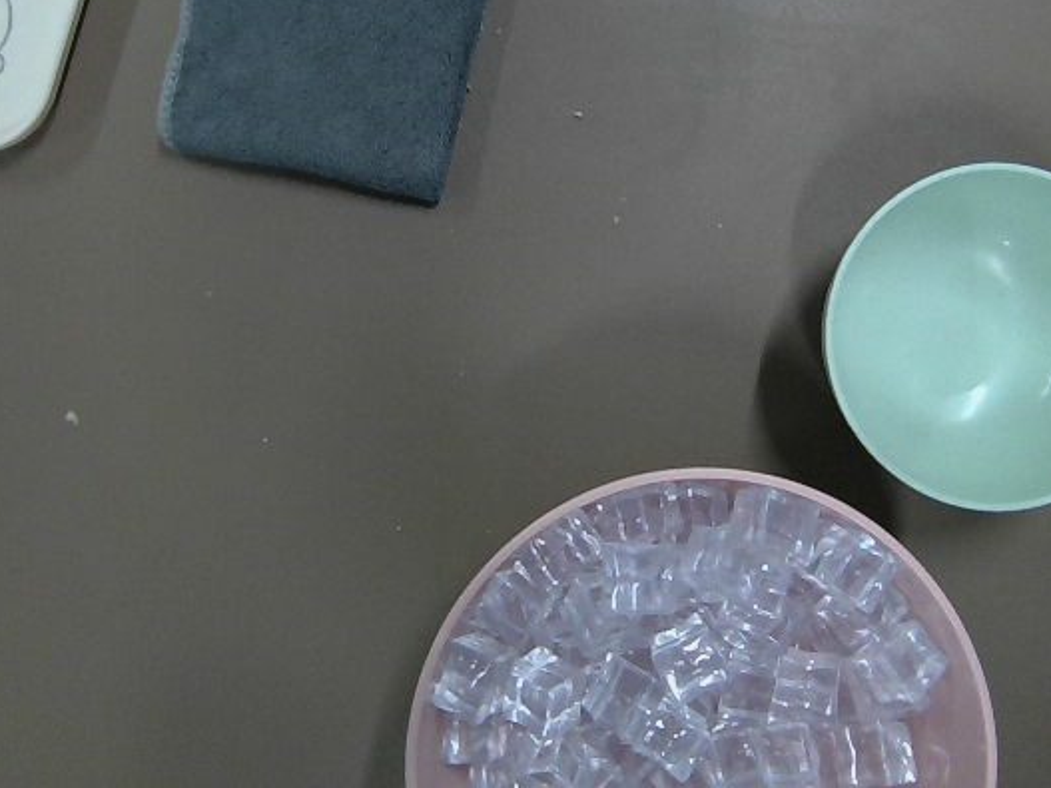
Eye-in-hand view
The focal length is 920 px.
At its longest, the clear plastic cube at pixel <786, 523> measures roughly 3 centimeters.
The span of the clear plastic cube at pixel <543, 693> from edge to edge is 3 centimeters.
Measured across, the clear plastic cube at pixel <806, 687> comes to 2 centimeters.
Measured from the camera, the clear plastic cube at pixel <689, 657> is 34 centimeters away.
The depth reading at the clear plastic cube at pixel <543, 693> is 34 centimeters.
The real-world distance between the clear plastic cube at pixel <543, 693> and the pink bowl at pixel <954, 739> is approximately 15 centimeters.
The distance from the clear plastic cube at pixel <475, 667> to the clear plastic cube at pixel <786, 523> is 12 centimeters.
